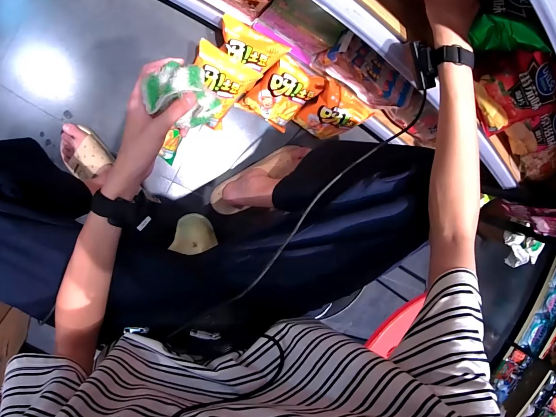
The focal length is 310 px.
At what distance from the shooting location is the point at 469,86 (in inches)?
12.42

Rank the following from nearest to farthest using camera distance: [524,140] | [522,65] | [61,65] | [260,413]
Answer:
[260,413], [522,65], [524,140], [61,65]

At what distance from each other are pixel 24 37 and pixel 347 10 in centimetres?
75.2

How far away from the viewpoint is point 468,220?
1.107ft

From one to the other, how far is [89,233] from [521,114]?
2.221 feet

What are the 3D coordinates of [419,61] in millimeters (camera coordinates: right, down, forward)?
(192, -189, 344)

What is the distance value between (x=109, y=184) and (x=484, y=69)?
0.580 meters

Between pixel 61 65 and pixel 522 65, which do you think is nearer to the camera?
pixel 522 65

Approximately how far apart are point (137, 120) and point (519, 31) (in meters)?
0.536

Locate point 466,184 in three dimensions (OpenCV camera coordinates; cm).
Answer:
(23.9, -2.3, 33.5)

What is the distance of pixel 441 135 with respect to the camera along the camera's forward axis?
1.165ft

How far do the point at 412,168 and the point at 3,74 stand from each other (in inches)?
36.51

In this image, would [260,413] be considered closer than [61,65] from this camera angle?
Yes

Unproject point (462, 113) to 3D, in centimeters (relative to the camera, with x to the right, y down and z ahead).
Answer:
(23.3, -11.0, 32.0)

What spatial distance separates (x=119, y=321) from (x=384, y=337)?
0.459m

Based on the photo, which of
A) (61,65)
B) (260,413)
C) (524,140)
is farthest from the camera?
(61,65)

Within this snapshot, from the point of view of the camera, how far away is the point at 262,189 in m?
0.676

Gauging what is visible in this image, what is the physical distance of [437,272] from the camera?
35.0 cm

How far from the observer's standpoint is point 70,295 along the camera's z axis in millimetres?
326

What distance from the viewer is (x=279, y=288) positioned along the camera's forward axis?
17.29 inches

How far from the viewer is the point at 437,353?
260 millimetres

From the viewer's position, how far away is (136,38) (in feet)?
1.990
